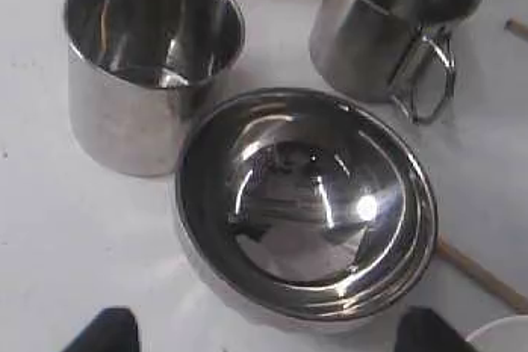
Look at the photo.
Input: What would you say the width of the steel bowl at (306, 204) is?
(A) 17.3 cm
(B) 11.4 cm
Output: B
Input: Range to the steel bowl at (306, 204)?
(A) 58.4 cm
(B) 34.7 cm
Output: B
